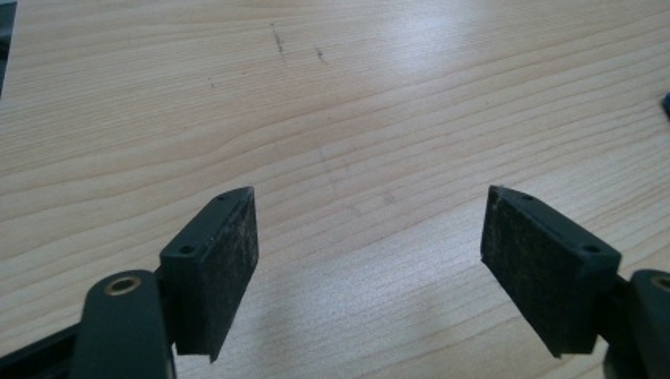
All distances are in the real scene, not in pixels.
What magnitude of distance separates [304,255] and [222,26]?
0.160m

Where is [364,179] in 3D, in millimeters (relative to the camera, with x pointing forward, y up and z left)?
(157, 5, -13)

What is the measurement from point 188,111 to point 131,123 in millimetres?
28

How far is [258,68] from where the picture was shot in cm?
19.4

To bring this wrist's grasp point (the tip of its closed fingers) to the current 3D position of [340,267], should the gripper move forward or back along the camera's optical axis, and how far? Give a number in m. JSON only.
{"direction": "forward", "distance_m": 0.022}

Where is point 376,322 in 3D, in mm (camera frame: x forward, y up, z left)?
(125, -49, -15)

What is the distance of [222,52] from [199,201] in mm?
99

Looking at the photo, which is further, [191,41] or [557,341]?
[191,41]

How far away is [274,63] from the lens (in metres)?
0.196

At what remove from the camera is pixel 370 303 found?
0.421 ft

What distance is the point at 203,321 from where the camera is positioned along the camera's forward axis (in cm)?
6.8

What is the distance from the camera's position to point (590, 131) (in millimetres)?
173

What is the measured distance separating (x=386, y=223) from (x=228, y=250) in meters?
0.081

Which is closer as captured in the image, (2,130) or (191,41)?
(2,130)

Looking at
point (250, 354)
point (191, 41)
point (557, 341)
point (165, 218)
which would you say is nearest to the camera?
point (557, 341)

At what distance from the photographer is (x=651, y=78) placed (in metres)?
0.194

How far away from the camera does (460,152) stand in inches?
6.52

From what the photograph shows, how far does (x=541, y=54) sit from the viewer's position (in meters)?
0.203

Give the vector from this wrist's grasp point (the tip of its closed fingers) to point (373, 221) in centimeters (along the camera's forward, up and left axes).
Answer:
(3.2, -0.6, -0.7)

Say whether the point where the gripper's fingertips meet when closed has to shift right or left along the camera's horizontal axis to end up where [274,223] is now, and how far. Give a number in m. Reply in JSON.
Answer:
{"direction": "left", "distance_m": 0.035}

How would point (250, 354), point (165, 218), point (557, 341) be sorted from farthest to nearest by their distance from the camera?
point (165, 218)
point (250, 354)
point (557, 341)

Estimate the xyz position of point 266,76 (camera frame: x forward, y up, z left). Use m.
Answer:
(0.190, 0.063, 0.038)

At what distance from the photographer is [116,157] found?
162 mm

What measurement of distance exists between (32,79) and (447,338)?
0.804 ft

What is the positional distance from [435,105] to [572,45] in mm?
106

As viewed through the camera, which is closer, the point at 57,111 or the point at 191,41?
the point at 57,111

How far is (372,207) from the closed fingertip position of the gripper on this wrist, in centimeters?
3.7
